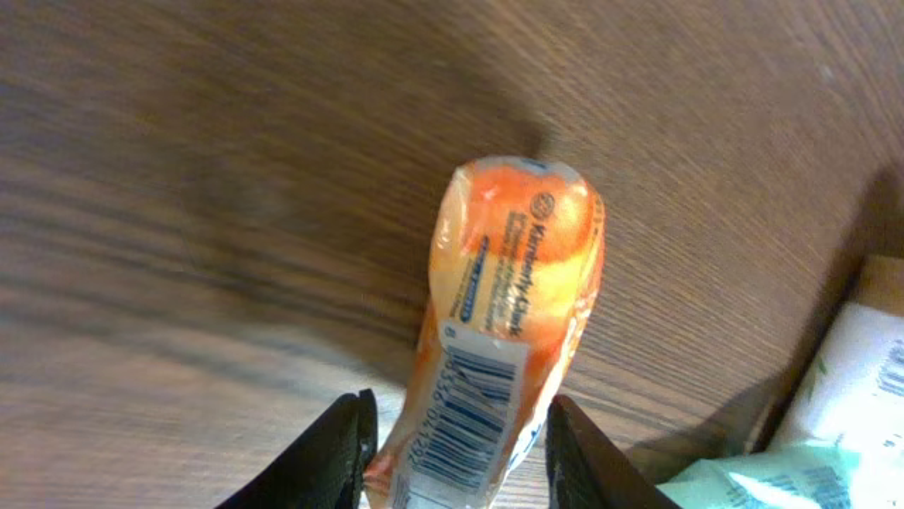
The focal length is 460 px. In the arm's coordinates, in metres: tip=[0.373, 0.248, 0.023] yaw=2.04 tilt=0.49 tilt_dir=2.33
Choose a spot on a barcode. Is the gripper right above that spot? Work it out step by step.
Barcode: at (466, 416)
Spot straight below the gripper: (447, 421)
Offset right in the image ≈ 0.004 m
Offset up in the image ≈ 0.001 m
Image right, in the arm's axes = (cos(yaw), sin(yaw)) = (cos(2.04), sin(2.04)) = (-0.452, 0.892)
Image up, in the arm's axes = (-sin(yaw), cos(yaw)) = (-0.892, -0.452)
Move = offset right · image right + offset up · image up = 0.004 · (-0.452, 0.892) + 0.001 · (-0.892, -0.452) = (-0.003, 0.003) m
Target = tip + move = (0.373, 0.248) + (-0.003, 0.003) = (0.370, 0.251) m
Length of the move = √((-0.003)² + 0.003²) = 0.004 m
Lined up (within 0.02 m)? 0.004 < 0.02, so yes
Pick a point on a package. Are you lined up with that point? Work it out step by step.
Package: at (516, 249)
Spot straight below the gripper: (447, 421)
Offset right in the image ≈ 0.012 m
Offset up in the image ≈ 0.037 m
Image right, in the arm's axes = (cos(yaw), sin(yaw)) = (cos(2.04), sin(2.04)) = (-0.452, 0.892)
Image up, in the arm's axes = (-sin(yaw), cos(yaw)) = (-0.892, -0.452)
Move = offset right · image right + offset up · image up = 0.012 · (-0.452, 0.892) + 0.037 · (-0.892, -0.452) = (-0.038, -0.006) m
Target = tip + move = (0.373, 0.248) + (-0.038, -0.006) = (0.335, 0.242) m
Length of the move = √((-0.038)² + (-0.006)²) = 0.038 m
Lined up (within 0.02 m)? 0.038 ≥ 0.02, so no
